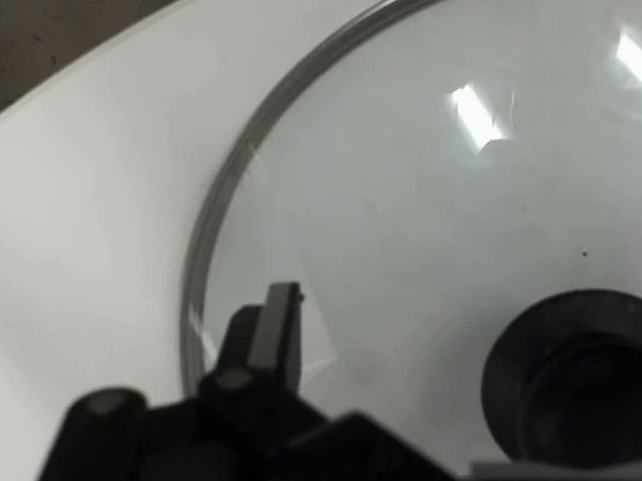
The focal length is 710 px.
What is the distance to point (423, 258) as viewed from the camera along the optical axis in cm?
22.4

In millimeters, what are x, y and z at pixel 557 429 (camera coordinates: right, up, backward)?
(59, -47, -175)

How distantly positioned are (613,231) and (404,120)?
7.4cm

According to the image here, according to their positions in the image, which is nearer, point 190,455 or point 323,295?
point 190,455

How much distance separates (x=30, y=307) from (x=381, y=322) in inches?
4.64

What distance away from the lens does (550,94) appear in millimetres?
208

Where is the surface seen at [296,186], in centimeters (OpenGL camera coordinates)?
(-0.7, 1.7, -22.3)

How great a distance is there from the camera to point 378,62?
210 millimetres

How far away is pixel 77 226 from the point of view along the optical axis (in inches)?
9.22

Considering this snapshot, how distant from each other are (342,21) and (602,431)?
0.439 ft

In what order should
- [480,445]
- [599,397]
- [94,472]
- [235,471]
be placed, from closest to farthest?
1. [94,472]
2. [235,471]
3. [599,397]
4. [480,445]

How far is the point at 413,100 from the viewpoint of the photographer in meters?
0.21

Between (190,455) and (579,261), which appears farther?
(579,261)

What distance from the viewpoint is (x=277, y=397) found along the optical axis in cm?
11.2

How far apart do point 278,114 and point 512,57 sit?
7.2cm

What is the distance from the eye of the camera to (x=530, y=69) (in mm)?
206

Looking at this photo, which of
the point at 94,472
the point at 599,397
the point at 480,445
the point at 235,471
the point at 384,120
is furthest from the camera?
the point at 480,445

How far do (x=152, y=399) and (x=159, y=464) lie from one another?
0.14 meters

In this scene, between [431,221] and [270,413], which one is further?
[431,221]

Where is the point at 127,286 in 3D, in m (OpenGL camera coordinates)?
(-0.063, -0.015, -0.238)

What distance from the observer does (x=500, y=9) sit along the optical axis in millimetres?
203

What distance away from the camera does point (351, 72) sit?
0.21 m

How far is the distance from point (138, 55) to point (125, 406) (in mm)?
140
